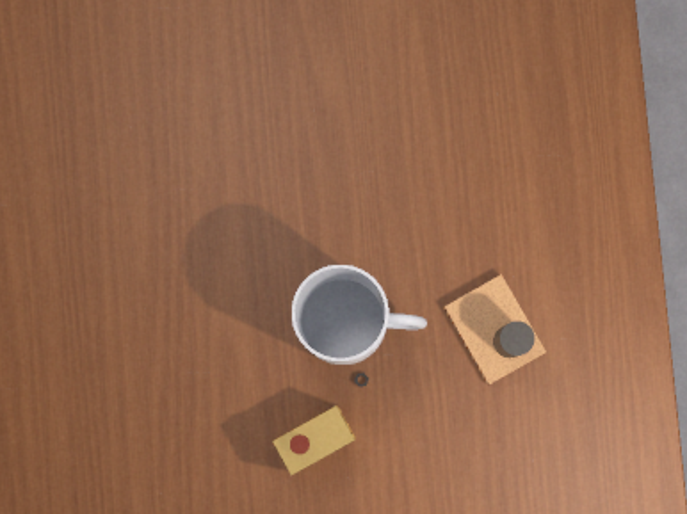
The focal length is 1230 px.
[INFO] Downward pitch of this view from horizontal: 83°
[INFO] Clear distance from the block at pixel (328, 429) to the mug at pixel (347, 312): 3.9 cm
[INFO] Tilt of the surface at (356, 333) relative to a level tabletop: 0°
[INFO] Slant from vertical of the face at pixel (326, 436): 90°
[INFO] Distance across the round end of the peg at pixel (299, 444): 1.8 cm
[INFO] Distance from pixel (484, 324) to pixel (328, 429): 18.6 cm
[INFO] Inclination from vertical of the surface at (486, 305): 90°
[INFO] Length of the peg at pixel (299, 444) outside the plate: 1.2 cm
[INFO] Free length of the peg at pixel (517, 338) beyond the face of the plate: 6.3 cm
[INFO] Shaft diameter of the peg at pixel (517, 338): 3.2 cm
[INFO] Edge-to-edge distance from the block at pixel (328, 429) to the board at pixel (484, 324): 13.8 cm
